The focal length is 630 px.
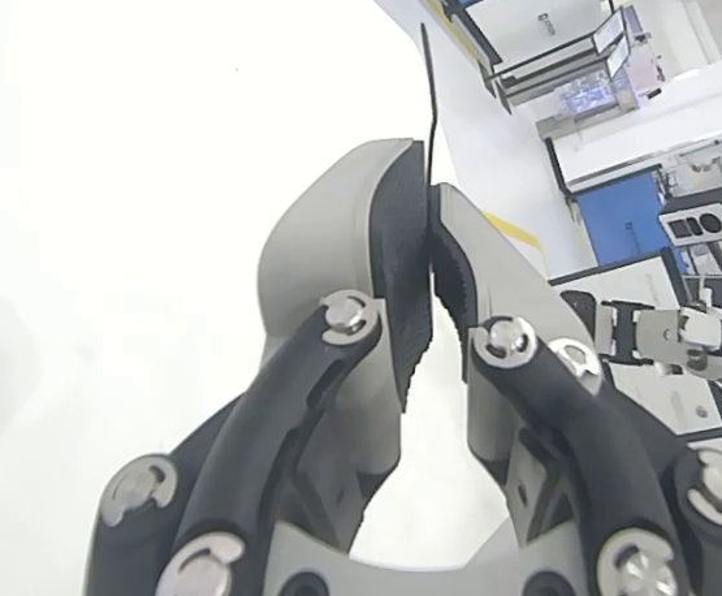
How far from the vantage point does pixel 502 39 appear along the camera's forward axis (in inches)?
133.83

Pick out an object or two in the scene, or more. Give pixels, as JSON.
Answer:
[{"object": "zip tie", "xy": [435, 115]}]

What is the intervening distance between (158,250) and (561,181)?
170.98 inches

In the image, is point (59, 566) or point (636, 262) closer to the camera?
point (59, 566)

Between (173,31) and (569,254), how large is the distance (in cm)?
398.0

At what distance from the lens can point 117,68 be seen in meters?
0.298

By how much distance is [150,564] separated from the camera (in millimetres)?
81

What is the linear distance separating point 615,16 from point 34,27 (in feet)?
11.616

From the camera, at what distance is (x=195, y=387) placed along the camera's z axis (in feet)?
1.001

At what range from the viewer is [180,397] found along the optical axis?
0.965ft

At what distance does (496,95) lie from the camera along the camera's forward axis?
3.547 meters

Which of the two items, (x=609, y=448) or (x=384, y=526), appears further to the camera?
(x=384, y=526)

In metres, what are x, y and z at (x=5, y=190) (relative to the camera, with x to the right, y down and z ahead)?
(-0.137, -0.043, 0.240)

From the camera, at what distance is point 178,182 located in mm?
322

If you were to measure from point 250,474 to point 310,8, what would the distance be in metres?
0.512

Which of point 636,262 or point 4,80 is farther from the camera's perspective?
point 636,262

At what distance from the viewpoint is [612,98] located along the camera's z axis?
374.7cm

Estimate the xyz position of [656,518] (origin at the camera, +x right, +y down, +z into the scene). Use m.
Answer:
(0.035, 0.025, 0.071)
